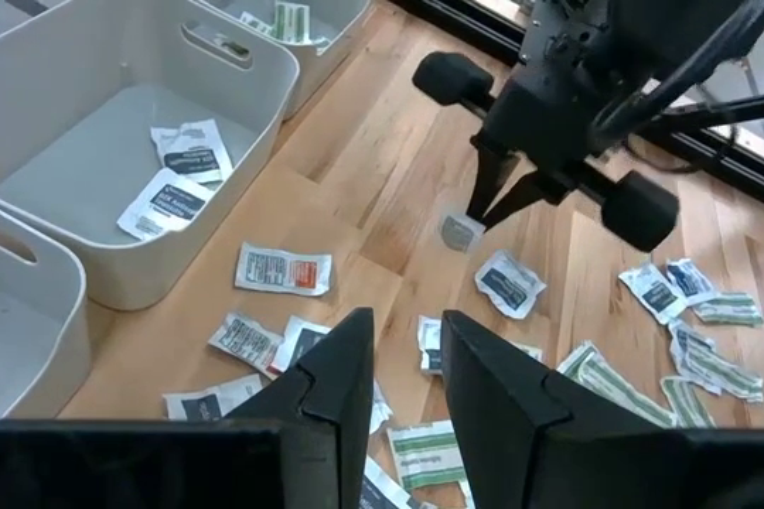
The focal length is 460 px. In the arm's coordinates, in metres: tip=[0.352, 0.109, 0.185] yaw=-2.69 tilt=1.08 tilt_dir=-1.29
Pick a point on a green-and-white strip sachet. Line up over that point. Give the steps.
Green-and-white strip sachet: at (422, 444)
Where the gripper would land: (290, 502)
Offset right in the image ≈ 0.076 m
Offset up in the image ≈ 0.037 m
Image right, in the arm's axes = (cos(yaw), sin(yaw)) = (cos(-2.69), sin(-2.69)) = (-0.900, -0.436)
Image up, in the arm's axes = (-sin(yaw), cos(yaw)) = (0.436, -0.900)
Move = offset right × image right + offset up × image up = 0.076 × (-0.900, -0.436) + 0.037 × (0.436, -0.900) = (-0.052, -0.066) m
Goal = tip + move = (0.352, 0.109) + (-0.052, -0.066) = (0.300, 0.043) m
Distance to move = √((-0.052)² + (-0.066)²) = 0.084 m
Already lined up (within 0.02 m)? 0.084 ≥ 0.02, so no
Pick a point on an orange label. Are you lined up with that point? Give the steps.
Orange label: at (303, 267)
Where the gripper would land: (290, 502)
Offset right in the image ≈ -0.009 m (measured parallel to the ground, though from here the point appears right of the landing spot)
Offset up in the image ≈ 0.146 m
Image right, in the arm's axes = (cos(yaw), sin(yaw)) = (cos(-2.69), sin(-2.69)) = (-0.900, -0.436)
Image up, in the arm's axes = (-sin(yaw), cos(yaw)) = (0.436, -0.900)
Move = offset right × image right + offset up × image up = -0.009 × (-0.900, -0.436) + 0.146 × (0.436, -0.900) = (0.072, -0.127) m
Goal = tip + move = (0.352, 0.109) + (0.072, -0.127) = (0.424, -0.018) m
Distance to move = √(0.072² + (-0.127)²) = 0.146 m
Lined up (within 0.02 m)? 0.146 ≥ 0.02, so no
